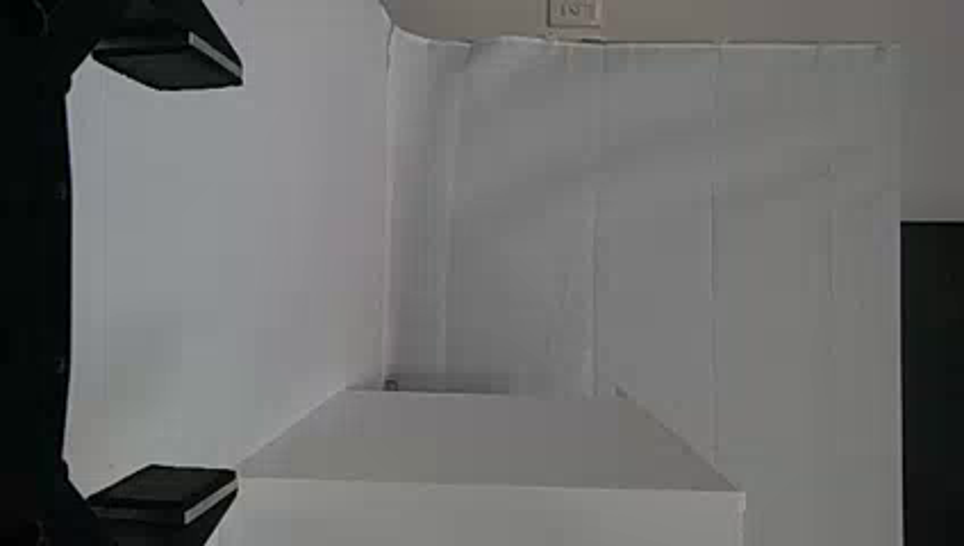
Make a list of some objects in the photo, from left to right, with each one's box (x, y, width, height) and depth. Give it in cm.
- white folding panel: [389, 32, 511, 514]; 95.1 cm
- black panel: [903, 223, 61, 323]; 96.3 cm

